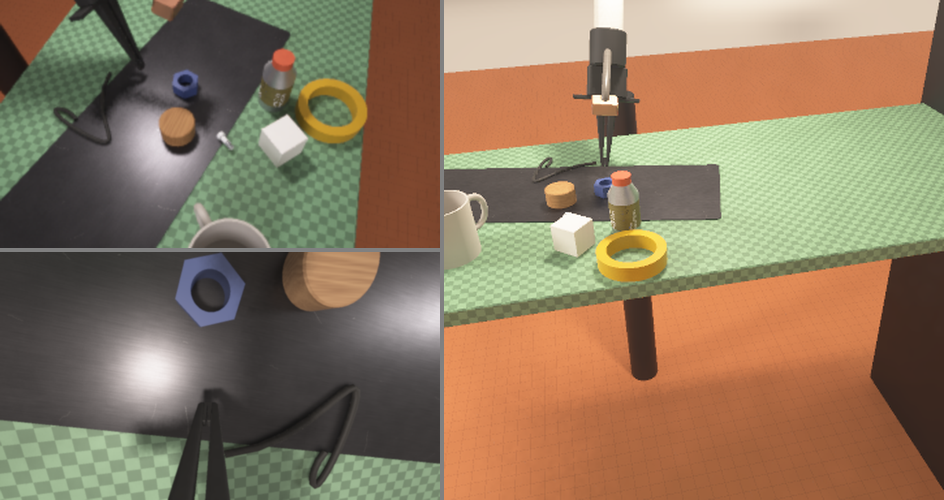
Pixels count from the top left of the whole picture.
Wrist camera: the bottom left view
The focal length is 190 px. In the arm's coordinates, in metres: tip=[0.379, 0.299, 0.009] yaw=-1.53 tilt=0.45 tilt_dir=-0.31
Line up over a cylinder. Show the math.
Cylinder: pixel (328, 278)
Spot straight below the gripper: (206, 395)
Error right in the picture ≈ 0.073 m
Error up in the picture ≈ 0.083 m
Picture right, in the arm's axes = (cos(yaw), sin(yaw)) = (cos(-1.53), sin(-1.53)) = (0.041, -0.999)
Picture up, in the arm's axes = (-sin(yaw), cos(yaw)) = (0.999, 0.041)
Move = error right · picture right + error up · picture up = 0.073 · (0.041, -0.999) + 0.083 · (0.999, 0.041) = (0.086, -0.070) m
Goal = tip + move = (0.379, 0.299) + (0.086, -0.070) = (0.465, 0.229) m
Length of the move = √(0.086² + (-0.070)²) = 0.111 m
Lined up to begin with (within 0.02 m)? 0.111 ≥ 0.02, so no
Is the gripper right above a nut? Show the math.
Nut: pixel (214, 272)
Spot straight below the gripper: (206, 395)
Error right in the picture ≈ 0.005 m
Error up in the picture ≈ 0.087 m
Picture right, in the arm's axes = (cos(yaw), sin(yaw)) = (cos(-1.53), sin(-1.53)) = (0.041, -0.999)
Picture up, in the arm's axes = (-sin(yaw), cos(yaw)) = (0.999, 0.041)
Move = error right · picture right + error up · picture up = 0.005 · (0.041, -0.999) + 0.087 · (0.999, 0.041) = (0.087, -0.001) m
Goal = tip + move = (0.379, 0.299) + (0.087, -0.001) = (0.466, 0.298) m
Length of the move = √(0.087² + (-0.001)²) = 0.087 m
Lined up (within 0.02 m)? 0.087 ≥ 0.02, so no
